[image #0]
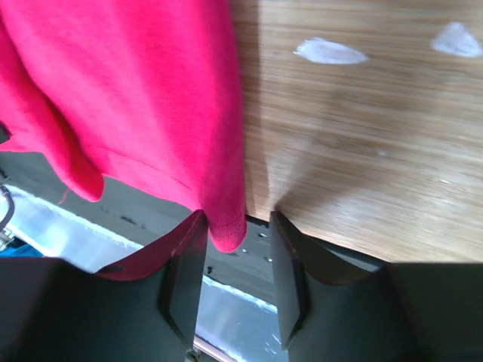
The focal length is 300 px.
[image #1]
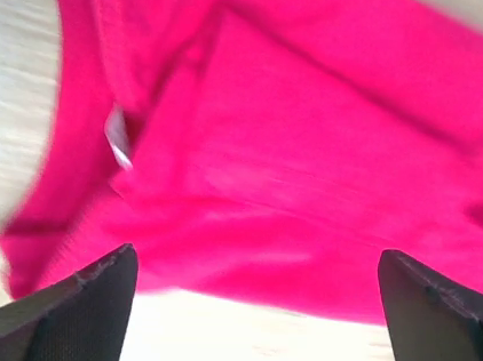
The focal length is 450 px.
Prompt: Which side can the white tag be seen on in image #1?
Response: left

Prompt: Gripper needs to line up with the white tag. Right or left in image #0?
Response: right

